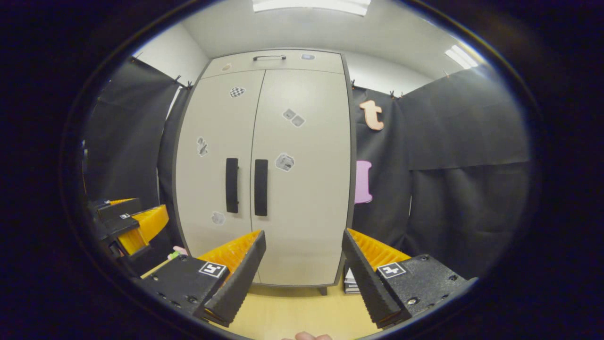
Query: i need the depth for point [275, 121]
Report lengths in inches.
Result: 14.0 in.
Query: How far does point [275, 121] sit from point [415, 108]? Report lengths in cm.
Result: 110.3 cm.
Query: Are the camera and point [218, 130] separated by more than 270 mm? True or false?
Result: True.
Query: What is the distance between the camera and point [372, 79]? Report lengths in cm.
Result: 99.6 cm.
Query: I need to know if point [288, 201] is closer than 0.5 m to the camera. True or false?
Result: True.
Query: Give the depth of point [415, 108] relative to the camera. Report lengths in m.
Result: 0.814 m.
